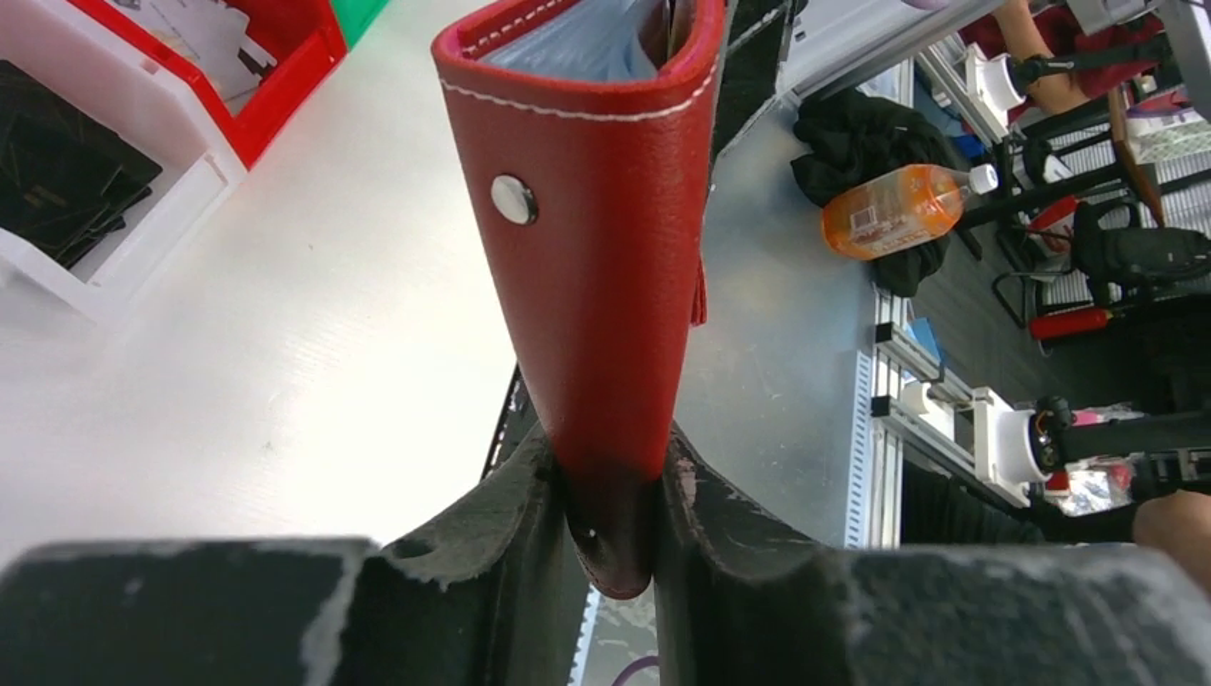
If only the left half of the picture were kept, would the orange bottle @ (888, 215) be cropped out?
yes
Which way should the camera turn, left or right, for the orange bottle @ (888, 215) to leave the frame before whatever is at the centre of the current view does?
left
